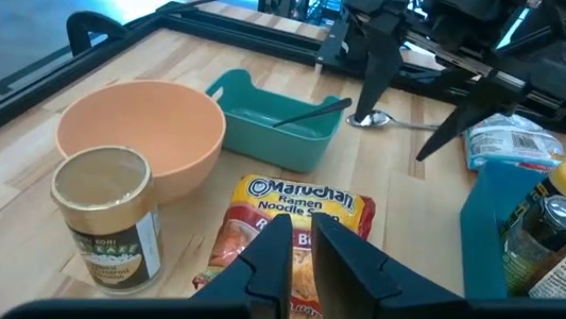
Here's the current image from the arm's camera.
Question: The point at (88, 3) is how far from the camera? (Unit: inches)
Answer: 109.4 in

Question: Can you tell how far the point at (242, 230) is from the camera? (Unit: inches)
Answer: 10.9 in

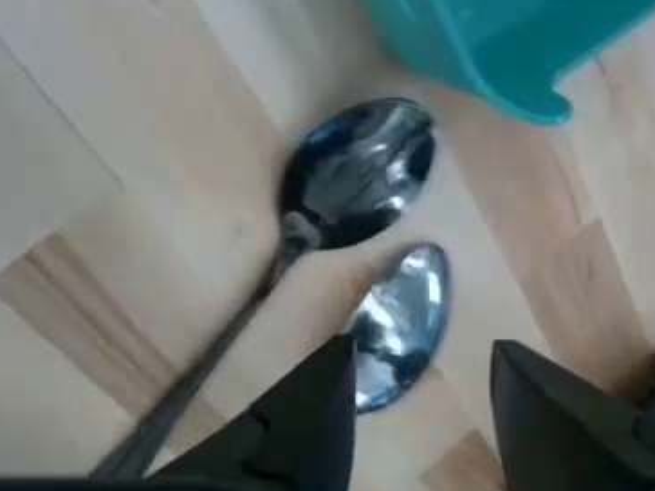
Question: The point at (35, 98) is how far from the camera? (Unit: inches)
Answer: 5.9 in

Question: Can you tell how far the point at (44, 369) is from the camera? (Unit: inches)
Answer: 6.7 in

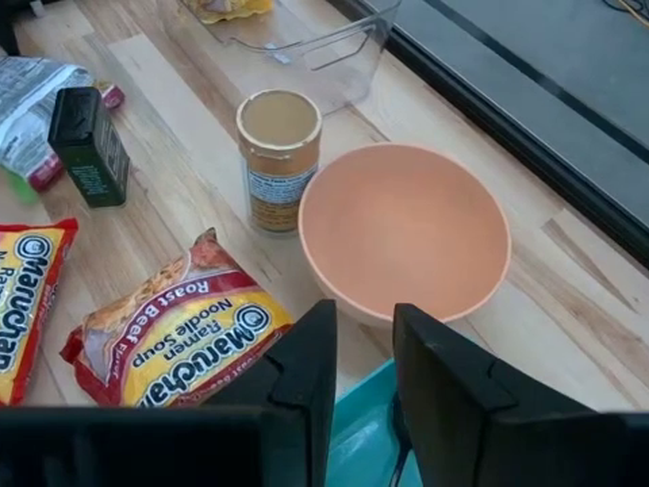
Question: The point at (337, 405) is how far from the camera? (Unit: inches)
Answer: 10.3 in

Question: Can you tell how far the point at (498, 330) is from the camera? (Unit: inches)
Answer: 13.8 in

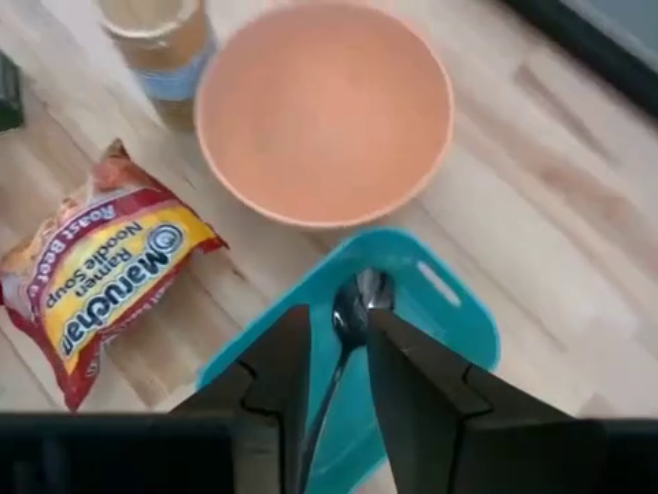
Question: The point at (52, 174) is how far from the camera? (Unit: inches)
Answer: 12.6 in

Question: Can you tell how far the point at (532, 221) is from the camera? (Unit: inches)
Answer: 12.8 in

